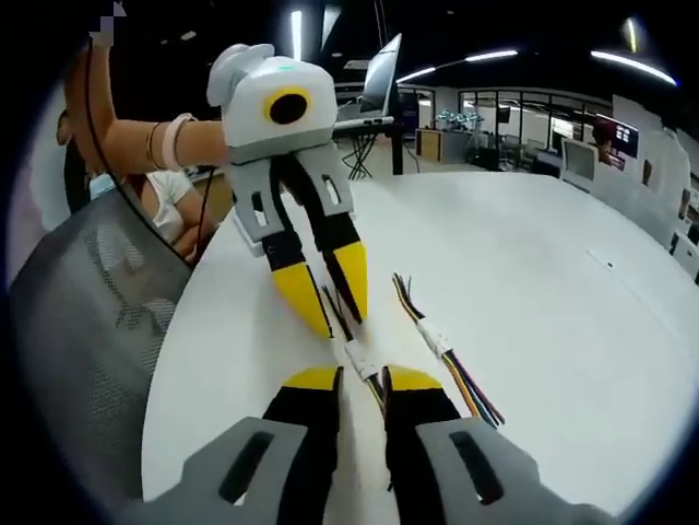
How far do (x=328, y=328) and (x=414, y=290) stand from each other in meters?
0.103

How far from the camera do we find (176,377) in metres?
0.132

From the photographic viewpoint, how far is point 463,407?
0.111m

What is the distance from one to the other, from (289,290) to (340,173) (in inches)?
3.55

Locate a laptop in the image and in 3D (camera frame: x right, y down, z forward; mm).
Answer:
(382, 71), at (72, -537, 469)

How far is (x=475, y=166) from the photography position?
12.646 ft

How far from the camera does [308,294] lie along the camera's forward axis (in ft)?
0.432

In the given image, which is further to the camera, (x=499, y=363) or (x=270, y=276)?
(x=270, y=276)

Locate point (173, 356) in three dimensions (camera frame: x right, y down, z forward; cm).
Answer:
(-17.2, 8.6, 15.0)

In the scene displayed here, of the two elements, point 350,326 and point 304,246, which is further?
point 304,246

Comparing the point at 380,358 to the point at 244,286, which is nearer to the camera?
the point at 380,358

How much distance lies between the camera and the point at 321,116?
124 mm

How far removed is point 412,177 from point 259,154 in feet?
1.595

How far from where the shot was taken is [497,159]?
3.531 meters

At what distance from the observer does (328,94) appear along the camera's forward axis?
112 millimetres

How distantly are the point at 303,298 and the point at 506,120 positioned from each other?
4936mm

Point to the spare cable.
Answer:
[439,335]

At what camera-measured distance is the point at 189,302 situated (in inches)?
8.40

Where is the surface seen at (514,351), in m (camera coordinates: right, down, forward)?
(0.121, 0.067, 0.136)
